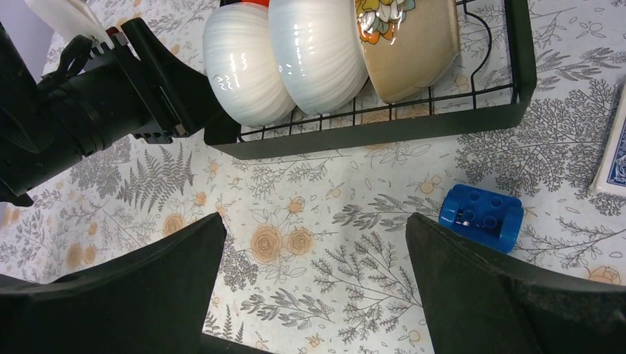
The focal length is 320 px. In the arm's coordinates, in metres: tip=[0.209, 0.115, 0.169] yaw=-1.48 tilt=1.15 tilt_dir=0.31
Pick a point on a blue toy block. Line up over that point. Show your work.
Blue toy block: pixel (481, 214)
Going straight down, the gripper lands at: (394, 236)
Error right in the image ≈ 0.075 m
Error up in the image ≈ 0.014 m
Image right, in the arm's axes = (cos(yaw), sin(yaw)) = (cos(-1.48), sin(-1.48)) = (0.091, -0.996)
Image up, in the arm's axes = (-sin(yaw), cos(yaw)) = (0.996, 0.091)
Move = error right * image right + error up * image up = 0.075 * (0.091, -0.996) + 0.014 * (0.996, 0.091) = (0.021, -0.073) m
Target = tip + move = (0.209, 0.115) + (0.021, -0.073) = (0.230, 0.042) m
Distance to move = sqrt(0.021^2 + (-0.073)^2) = 0.076 m
Lined up already (within 0.02 m)? 0.076 >= 0.02, so no
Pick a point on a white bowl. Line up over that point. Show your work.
White bowl: pixel (251, 92)
Going straight down, the gripper lands at: (394, 236)
Error right in the image ≈ -0.094 m
Error up in the image ≈ 0.121 m
Image right, in the arm's axes = (cos(yaw), sin(yaw)) = (cos(-1.48), sin(-1.48)) = (0.091, -0.996)
Image up, in the arm's axes = (-sin(yaw), cos(yaw)) = (0.996, 0.091)
Move = error right * image right + error up * image up = -0.094 * (0.091, -0.996) + 0.121 * (0.996, 0.091) = (0.112, 0.105) m
Target = tip + move = (0.209, 0.115) + (0.112, 0.105) = (0.321, 0.220) m
Distance to move = sqrt(0.112^2 + 0.105^2) = 0.154 m
Lined up already (within 0.02 m)? 0.154 >= 0.02, so no
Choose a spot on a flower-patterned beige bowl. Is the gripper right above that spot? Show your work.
Flower-patterned beige bowl: pixel (407, 27)
Going straight down, the gripper lands at: (394, 236)
Error right in the image ≈ 0.041 m
Error up in the image ≈ 0.133 m
Image right, in the arm's axes = (cos(yaw), sin(yaw)) = (cos(-1.48), sin(-1.48)) = (0.091, -0.996)
Image up, in the arm's axes = (-sin(yaw), cos(yaw)) = (0.996, 0.091)
Move = error right * image right + error up * image up = 0.041 * (0.091, -0.996) + 0.133 * (0.996, 0.091) = (0.136, -0.029) m
Target = tip + move = (0.209, 0.115) + (0.136, -0.029) = (0.345, 0.086) m
Distance to move = sqrt(0.136^2 + (-0.029)^2) = 0.139 m
Lined up (within 0.02 m)? 0.139 >= 0.02, so no
